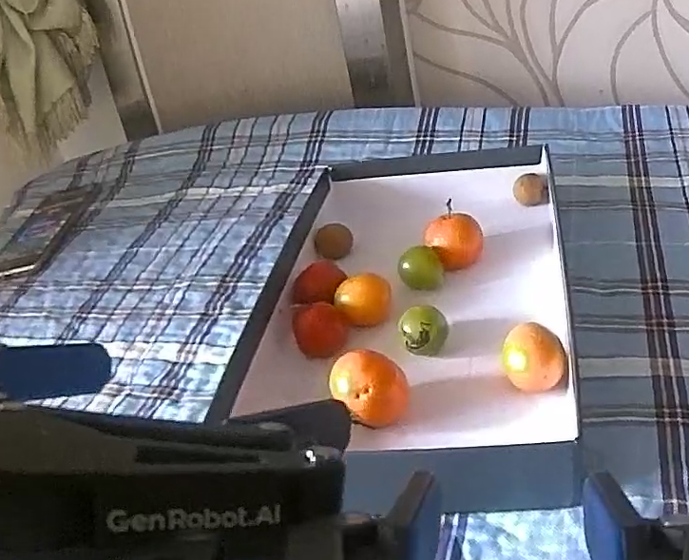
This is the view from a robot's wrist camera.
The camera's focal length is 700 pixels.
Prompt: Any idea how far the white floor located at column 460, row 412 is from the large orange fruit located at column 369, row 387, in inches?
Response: 2.0

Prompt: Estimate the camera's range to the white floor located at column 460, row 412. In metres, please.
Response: 0.343

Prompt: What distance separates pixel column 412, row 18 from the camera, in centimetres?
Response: 75.5

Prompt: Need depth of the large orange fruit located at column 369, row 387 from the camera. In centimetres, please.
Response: 32.8

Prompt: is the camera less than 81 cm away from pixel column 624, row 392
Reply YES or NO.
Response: YES.

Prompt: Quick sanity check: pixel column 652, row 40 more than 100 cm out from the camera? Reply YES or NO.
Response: NO.

